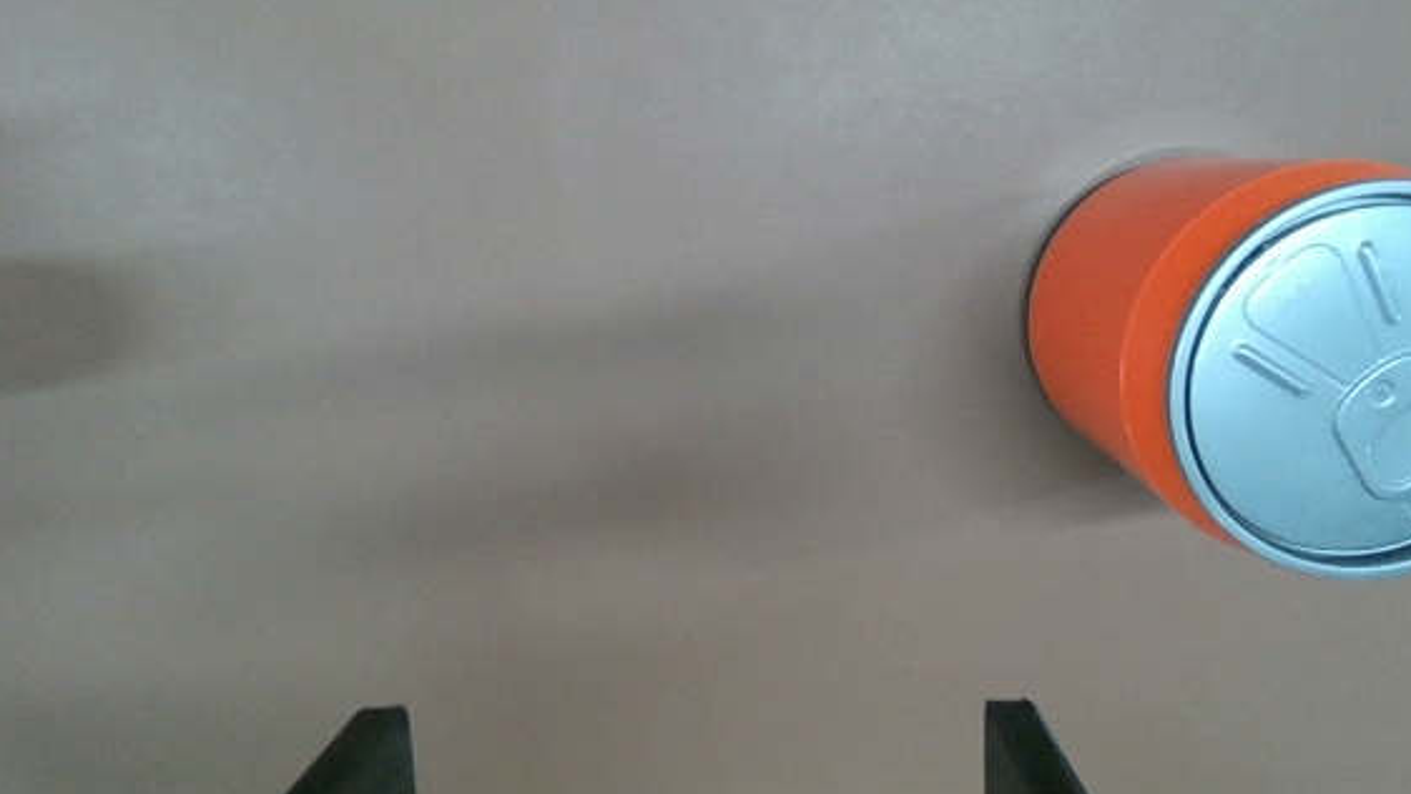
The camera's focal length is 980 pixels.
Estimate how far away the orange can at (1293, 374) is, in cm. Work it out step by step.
Real size: about 16.8 cm
Edge pixels: (1291, 563), (1297, 161)
Size in the image = sqrt((1297 - 1291)^2 + (563 - 161)^2) = 402 px
Distance = focal length * real size / size in the image = 980 * 16.8 / 402 = 41.0 cm
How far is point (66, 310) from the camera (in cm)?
60.3
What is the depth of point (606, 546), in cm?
62.8
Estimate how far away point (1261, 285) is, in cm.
38.1
